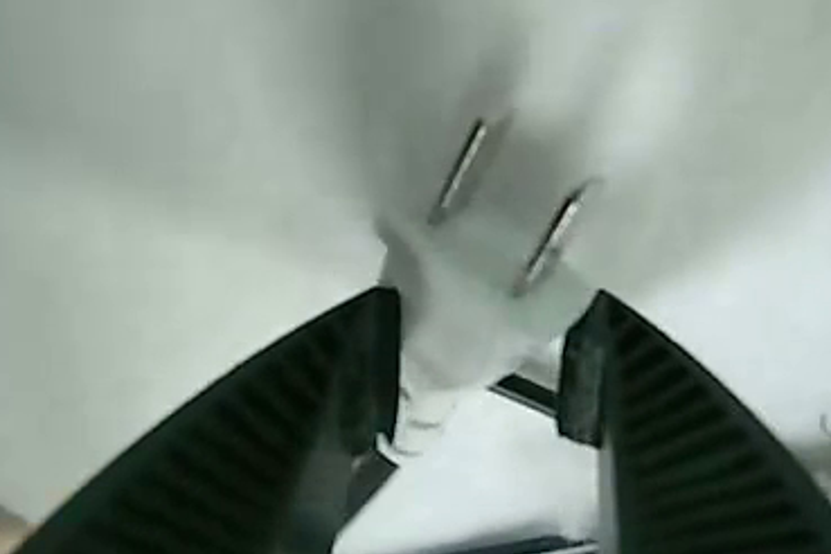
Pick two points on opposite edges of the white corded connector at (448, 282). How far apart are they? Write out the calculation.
Physical size ≈ 2.5 cm
Endpoints: (384, 225), (532, 357)
Size in the image = √((532 - 384)² + (357 - 225)²) = 198 px
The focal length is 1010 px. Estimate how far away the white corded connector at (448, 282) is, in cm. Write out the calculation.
Depth = focal length × physical size / size in the image = 1010 × 2.5 / 198 = 12.8 cm
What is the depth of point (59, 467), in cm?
15.9
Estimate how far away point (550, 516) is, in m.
0.149
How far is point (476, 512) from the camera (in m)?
0.151
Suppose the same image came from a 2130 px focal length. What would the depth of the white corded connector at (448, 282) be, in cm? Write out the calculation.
Depth = focal length × physical size / size in the image = 2130 × 2.5 / 198 = 26.9 cm
